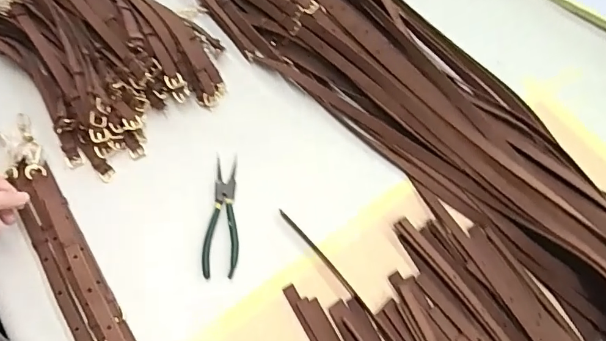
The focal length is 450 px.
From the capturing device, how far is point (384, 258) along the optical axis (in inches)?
23.04

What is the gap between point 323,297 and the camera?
56.8 cm

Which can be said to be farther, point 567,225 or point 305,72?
point 305,72

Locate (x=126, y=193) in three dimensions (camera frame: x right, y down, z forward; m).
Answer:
(-0.243, 0.031, 0.617)

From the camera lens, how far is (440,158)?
634 millimetres

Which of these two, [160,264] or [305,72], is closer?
[160,264]

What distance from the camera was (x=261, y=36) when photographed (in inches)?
27.54

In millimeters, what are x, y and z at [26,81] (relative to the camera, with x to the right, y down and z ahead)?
(-414, -133, 663)

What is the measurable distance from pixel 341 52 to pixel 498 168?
27.9 centimetres

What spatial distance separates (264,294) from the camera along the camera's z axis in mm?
567

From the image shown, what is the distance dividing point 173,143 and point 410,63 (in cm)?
37.0

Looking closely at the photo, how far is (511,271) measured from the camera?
0.572 m

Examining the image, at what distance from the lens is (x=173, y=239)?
0.592m

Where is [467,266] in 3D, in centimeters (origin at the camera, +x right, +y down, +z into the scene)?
(20.7, 12.1, 57.3)

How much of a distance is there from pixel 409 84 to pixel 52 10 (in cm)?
54.0

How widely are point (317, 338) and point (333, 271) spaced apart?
0.269 ft

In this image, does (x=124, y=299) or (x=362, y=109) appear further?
(x=362, y=109)

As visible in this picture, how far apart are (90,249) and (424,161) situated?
46.8 cm

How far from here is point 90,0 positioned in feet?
2.192

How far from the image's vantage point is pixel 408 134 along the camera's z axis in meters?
0.646

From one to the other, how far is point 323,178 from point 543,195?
11.43 inches
